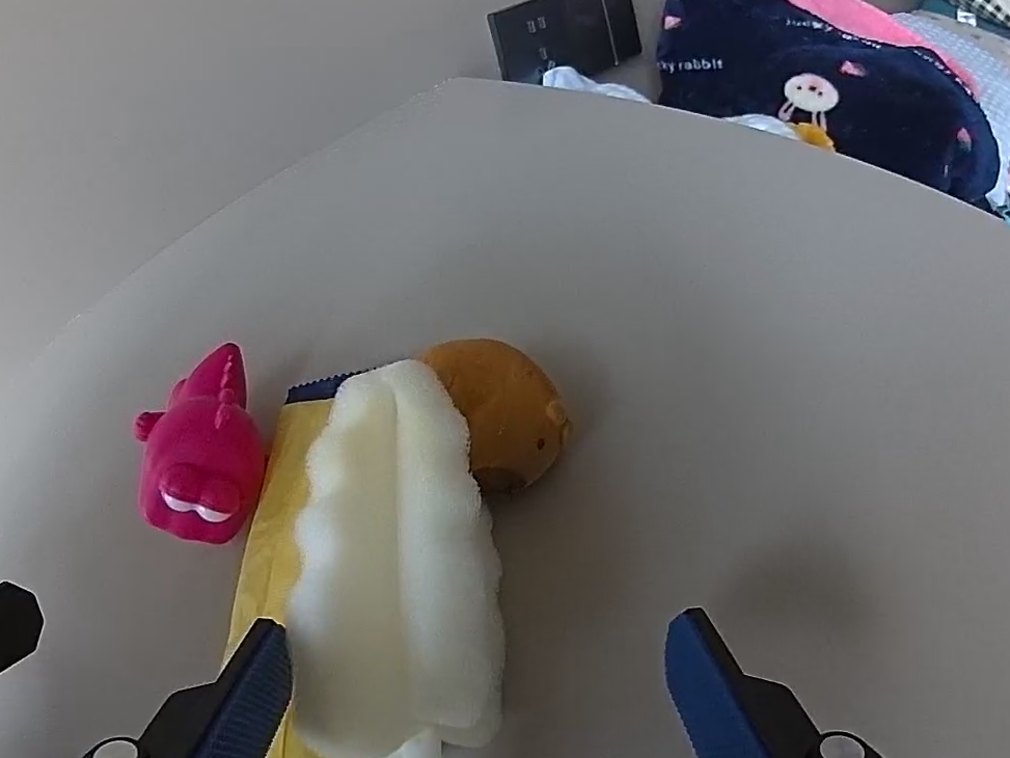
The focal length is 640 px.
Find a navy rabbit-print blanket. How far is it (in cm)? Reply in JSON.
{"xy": [820, 77], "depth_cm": 35.5}
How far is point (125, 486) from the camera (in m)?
0.214
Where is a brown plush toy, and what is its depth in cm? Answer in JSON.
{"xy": [514, 409], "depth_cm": 15.8}
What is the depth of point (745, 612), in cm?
13.6
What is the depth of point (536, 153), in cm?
29.5
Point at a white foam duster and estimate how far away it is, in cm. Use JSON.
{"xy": [400, 565], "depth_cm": 11.8}
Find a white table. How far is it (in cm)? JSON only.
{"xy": [841, 440], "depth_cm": 15.6}
